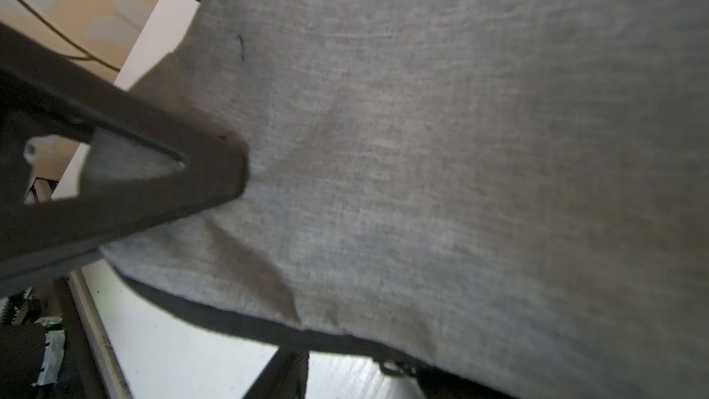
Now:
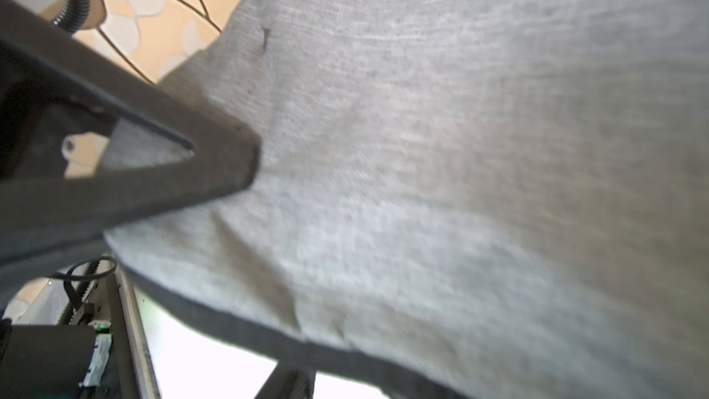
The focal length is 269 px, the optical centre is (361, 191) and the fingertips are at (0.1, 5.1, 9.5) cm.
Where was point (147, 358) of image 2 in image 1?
[109, 349]
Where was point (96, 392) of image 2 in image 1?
[54, 390]
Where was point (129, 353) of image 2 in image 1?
[88, 347]
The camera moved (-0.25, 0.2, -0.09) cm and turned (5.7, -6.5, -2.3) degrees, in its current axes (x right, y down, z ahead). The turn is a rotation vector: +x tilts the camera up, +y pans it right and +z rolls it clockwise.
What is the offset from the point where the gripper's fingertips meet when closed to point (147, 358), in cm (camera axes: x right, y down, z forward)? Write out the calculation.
In image 1: (109, 349)
Lens distortion: small
Corrected for the turn = (109, 349) rotated by (-5.7, 6.5, 2.3) degrees = (142, 360)
Parallax in x = 142 - 147 = -5 px, too small to triangulate
Estimated depth ≈ 22.2 cm
Right of the camera ≈ -17.7 cm
Down from the camera ≈ 12.9 cm
Offset = (right, down, depth) - fingertips = (-17.7, 12.9, 22.2) - (0.1, 5.1, 9.5) = (-17.8, 7.8, 12.7) cm
Would closing now pinch that exact spot? no
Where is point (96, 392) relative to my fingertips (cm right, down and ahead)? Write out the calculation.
In image 1: (54, 390)
Lens distortion: small
Corrected for the turn = (54, 390) rotated by (-5.7, 6.5, 2.3) degrees = (90, 396)
Parallax in x = 90 - 96 = -6 px, too small to triangulate
Estimated depth ≈ 21.8 cm
Right of the camera ≈ -21.6 cm
Down from the camera ≈ 15.2 cm
Offset = (right, down, depth) - fingertips = (-21.6, 15.2, 21.8) - (0.1, 5.1, 9.5) = (-21.7, 10.1, 12.3) cm
Would closing now pinch that exact spot? no
